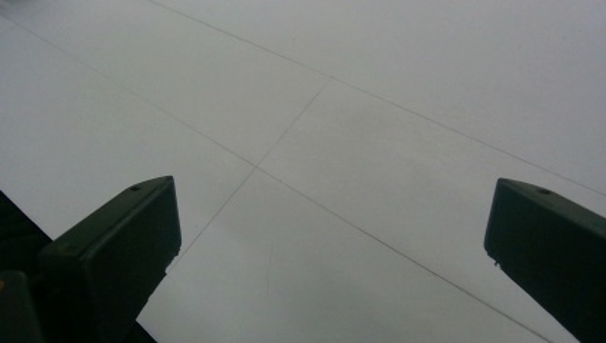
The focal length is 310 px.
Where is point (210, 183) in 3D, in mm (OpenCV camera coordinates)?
(-59, 7, 202)

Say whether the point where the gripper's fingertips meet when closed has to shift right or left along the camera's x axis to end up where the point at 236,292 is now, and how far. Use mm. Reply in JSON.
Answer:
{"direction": "left", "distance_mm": 45}

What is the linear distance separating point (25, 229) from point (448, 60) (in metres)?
0.32

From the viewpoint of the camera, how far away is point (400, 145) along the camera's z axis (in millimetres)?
203

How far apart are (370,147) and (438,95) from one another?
0.07 metres

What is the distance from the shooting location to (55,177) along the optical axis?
21.5cm

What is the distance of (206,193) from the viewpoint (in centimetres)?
19.9

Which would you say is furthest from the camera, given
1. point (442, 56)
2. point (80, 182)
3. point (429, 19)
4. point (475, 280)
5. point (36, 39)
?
point (36, 39)

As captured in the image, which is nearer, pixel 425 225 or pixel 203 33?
pixel 425 225

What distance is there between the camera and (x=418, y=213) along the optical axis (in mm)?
181

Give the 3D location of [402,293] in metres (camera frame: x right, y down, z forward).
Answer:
(0.053, 0.064, 0.162)

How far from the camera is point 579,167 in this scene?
185 millimetres

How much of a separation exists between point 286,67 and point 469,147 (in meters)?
0.14

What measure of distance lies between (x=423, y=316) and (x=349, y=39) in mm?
209

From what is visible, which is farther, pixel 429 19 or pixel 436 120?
pixel 429 19

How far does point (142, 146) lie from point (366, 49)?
18.6 centimetres

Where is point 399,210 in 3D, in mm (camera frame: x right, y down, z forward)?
(58, 23, 183)

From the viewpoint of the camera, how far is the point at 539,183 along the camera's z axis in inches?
7.20

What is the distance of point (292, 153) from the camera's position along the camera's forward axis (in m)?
0.21

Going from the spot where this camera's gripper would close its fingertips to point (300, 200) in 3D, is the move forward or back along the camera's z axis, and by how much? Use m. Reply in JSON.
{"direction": "forward", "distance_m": 0.079}

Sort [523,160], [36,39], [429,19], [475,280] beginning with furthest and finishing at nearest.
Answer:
[36,39], [429,19], [523,160], [475,280]

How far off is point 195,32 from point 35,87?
0.465 ft

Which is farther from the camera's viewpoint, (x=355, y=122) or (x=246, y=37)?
(x=246, y=37)

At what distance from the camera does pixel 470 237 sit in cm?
17.2

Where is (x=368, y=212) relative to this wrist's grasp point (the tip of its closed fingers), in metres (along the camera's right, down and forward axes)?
(0.030, 0.015, 0.072)

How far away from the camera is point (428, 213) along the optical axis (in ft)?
0.59

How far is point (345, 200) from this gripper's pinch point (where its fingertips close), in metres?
0.08
